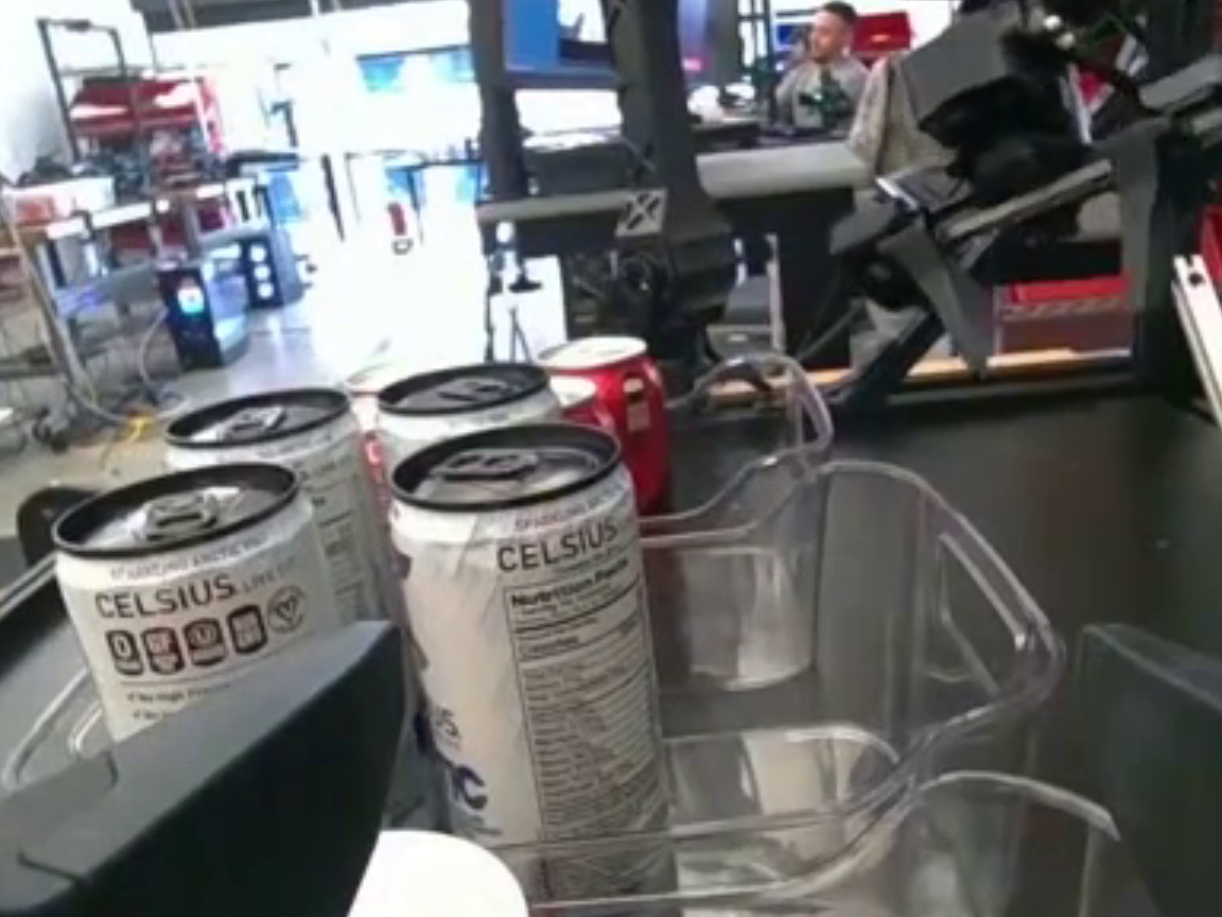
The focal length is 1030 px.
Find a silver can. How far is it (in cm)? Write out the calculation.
Pixel: (453, 402)
Endpoints: (381, 430), (548, 376)
Apparent size = √((548 - 381)² + (430 - 376)²) = 176 px
Actual size ≈ 5.7 cm
Distance = focal length × actual size / apparent size = 1030 × 5.7 / 176 = 33.4 cm
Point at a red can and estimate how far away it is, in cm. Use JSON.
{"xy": [609, 361], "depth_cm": 48.0}
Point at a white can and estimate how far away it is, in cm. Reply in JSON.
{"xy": [192, 577], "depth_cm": 22.8}
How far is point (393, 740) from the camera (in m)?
0.099
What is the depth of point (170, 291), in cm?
426.2
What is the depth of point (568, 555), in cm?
23.3
